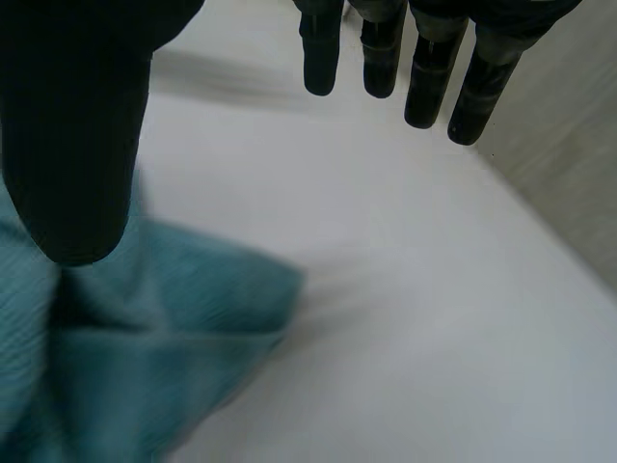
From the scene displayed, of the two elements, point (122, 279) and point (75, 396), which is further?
point (122, 279)

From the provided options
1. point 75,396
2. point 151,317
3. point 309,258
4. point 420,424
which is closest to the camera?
point 75,396

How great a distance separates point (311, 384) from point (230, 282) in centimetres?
9.0

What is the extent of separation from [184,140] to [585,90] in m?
0.60

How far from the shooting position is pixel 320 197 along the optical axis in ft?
1.32

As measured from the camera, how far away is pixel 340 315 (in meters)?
0.31

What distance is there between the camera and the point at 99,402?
0.604 ft

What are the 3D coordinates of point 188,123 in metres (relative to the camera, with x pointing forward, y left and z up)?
(0.387, 0.119, 0.107)

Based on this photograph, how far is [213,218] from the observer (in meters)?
0.32

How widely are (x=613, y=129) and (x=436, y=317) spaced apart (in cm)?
45.1

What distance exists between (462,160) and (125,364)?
61.8cm

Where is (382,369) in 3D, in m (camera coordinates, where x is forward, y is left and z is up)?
(0.294, -0.060, -0.110)

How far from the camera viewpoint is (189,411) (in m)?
0.20

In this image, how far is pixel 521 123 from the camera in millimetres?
656

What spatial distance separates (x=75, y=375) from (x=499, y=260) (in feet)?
1.57

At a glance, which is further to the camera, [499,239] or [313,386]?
[499,239]

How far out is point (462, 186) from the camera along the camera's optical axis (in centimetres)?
58.9

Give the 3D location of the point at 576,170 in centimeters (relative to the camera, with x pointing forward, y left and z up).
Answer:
(60.0, -43.2, 9.3)

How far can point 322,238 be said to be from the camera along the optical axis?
1.191ft

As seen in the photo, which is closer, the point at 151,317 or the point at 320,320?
the point at 151,317

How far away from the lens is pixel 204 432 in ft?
0.70

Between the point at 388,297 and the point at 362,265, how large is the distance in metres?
0.04

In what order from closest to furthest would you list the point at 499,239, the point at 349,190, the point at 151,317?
the point at 151,317, the point at 349,190, the point at 499,239
